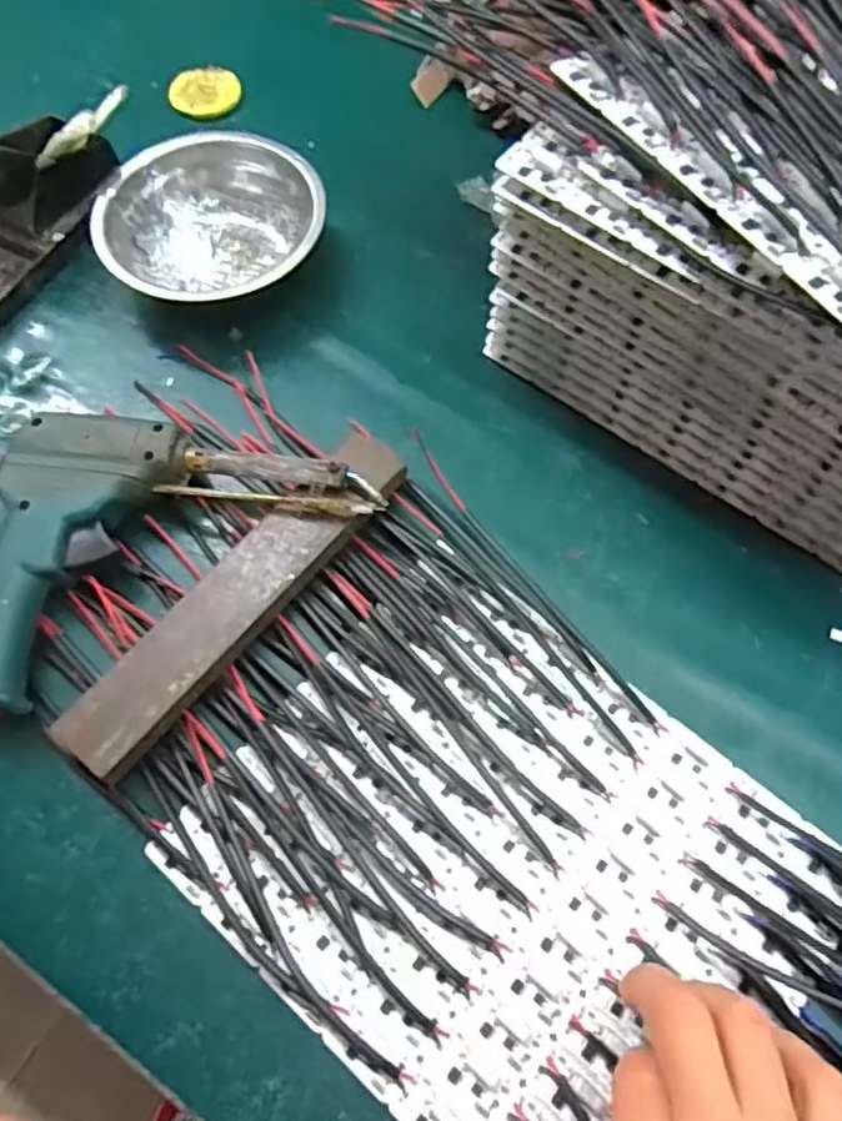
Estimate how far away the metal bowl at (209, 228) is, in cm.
44.8
